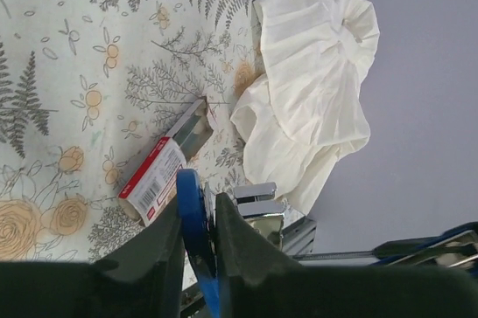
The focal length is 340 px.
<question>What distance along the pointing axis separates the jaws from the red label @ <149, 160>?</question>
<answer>About 92 millimetres.</answer>
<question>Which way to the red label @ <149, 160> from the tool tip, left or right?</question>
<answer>Left.</answer>
